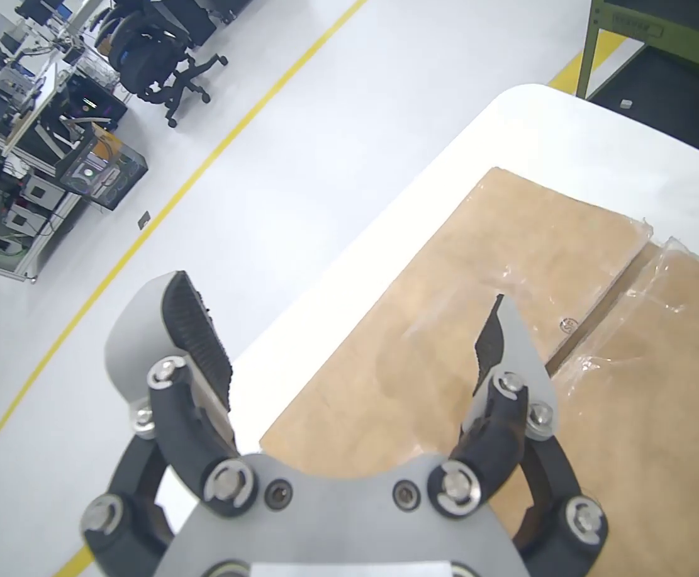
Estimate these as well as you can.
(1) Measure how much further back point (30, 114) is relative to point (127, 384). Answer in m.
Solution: 1.71m.
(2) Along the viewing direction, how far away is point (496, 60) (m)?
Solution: 1.22m.
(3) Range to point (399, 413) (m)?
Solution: 0.22m.
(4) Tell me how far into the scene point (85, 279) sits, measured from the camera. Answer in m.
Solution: 2.14m.
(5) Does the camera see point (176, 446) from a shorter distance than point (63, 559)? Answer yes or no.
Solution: Yes.
